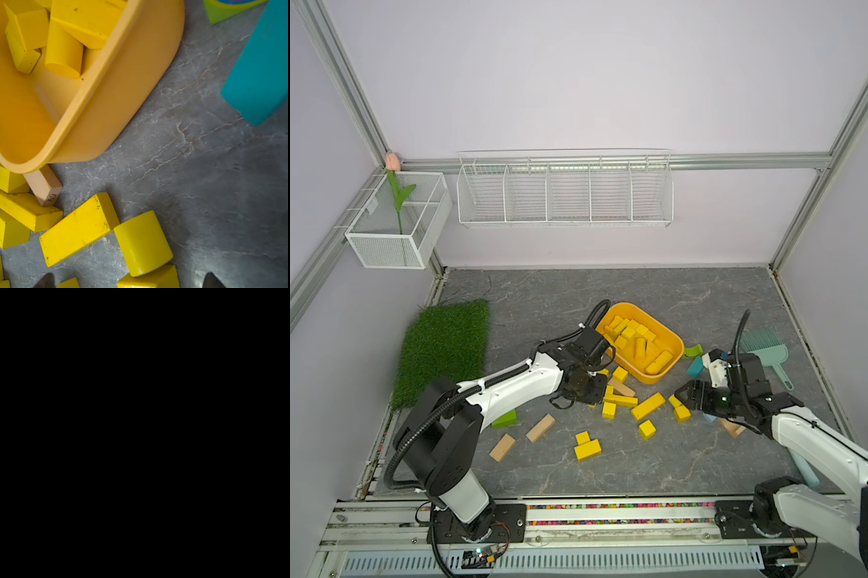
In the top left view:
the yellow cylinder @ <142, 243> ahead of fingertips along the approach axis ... 2.9cm.
